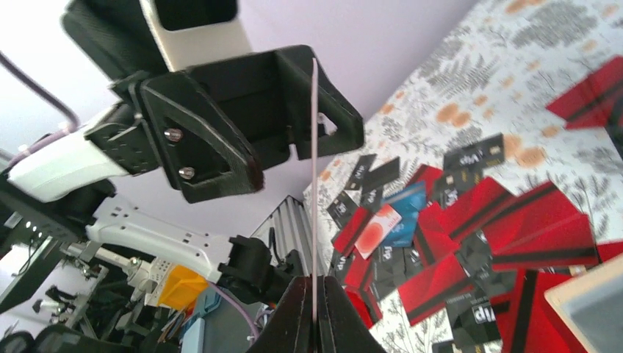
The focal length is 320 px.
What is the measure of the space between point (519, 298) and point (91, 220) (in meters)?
0.513

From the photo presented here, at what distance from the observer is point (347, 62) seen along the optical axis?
2.293 ft

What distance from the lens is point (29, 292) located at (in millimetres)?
881

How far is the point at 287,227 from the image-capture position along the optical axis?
28.93 inches

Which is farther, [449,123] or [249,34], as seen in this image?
[249,34]

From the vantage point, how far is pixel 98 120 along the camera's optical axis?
0.978ft

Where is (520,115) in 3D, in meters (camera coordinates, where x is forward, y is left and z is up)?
(0.413, -0.275, 0.085)

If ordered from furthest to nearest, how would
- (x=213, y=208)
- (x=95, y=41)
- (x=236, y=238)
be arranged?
(x=213, y=208), (x=236, y=238), (x=95, y=41)

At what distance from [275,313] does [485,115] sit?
0.489 metres

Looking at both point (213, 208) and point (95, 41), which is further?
point (213, 208)

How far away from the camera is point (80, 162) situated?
0.319m

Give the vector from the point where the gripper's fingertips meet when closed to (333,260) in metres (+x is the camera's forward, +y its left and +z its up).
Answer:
(0.447, -0.033, -0.106)

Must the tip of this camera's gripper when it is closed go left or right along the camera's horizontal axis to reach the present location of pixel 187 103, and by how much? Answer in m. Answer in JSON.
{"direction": "left", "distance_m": 0.057}

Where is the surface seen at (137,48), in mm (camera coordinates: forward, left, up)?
(210, 118, 88)

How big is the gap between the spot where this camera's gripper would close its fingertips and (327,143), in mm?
79

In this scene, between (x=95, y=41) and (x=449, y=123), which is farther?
(x=449, y=123)

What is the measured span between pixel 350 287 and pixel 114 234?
341 millimetres

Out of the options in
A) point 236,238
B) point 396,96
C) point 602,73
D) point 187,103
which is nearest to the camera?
point 187,103

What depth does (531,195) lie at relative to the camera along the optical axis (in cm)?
34.2

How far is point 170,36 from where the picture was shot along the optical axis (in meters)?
0.161

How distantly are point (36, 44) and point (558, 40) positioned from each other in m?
0.865

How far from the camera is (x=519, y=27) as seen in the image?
0.515 m

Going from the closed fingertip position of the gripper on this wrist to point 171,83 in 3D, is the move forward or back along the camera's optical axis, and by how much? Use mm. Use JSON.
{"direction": "forward", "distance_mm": 51}

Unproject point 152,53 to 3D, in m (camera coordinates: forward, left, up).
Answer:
(0.213, 0.109, 0.086)

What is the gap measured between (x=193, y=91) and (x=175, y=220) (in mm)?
733

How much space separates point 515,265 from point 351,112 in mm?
284

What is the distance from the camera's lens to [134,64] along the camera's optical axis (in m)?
0.216
